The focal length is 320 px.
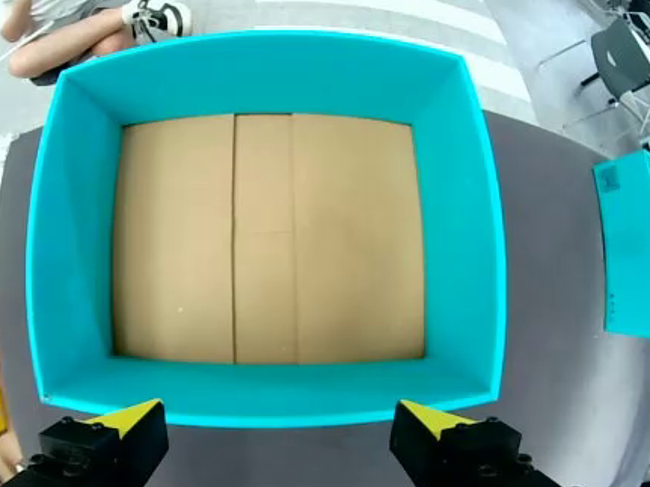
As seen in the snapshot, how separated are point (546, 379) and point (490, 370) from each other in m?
0.283

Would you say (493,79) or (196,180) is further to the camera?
(493,79)

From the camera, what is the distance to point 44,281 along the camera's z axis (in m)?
0.184

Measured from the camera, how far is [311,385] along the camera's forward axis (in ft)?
0.829

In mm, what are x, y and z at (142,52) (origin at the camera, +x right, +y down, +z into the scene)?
(-146, -172, 205)

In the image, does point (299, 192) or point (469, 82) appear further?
point (299, 192)

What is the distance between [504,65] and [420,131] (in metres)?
1.606

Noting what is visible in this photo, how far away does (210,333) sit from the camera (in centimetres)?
31.0

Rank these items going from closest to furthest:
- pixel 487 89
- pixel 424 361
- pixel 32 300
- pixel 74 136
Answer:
1. pixel 32 300
2. pixel 74 136
3. pixel 424 361
4. pixel 487 89

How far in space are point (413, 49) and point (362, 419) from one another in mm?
297

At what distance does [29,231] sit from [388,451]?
17.35 inches

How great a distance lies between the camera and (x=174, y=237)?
0.317m

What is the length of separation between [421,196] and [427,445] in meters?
0.316

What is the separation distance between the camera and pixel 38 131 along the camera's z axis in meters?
0.307

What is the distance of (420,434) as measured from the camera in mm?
82

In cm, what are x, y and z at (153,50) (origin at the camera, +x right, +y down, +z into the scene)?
(-13.6, -17.2, 20.7)

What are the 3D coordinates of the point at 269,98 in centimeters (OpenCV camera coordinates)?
(-5.5, -15.9, 31.9)

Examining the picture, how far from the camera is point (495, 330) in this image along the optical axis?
217 millimetres

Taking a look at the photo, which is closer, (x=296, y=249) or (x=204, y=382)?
(x=204, y=382)

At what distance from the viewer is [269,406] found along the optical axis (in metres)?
0.202

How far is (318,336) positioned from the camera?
0.327 metres

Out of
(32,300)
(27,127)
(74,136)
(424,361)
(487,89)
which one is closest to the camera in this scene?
(32,300)

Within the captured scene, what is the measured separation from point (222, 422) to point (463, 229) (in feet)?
0.831
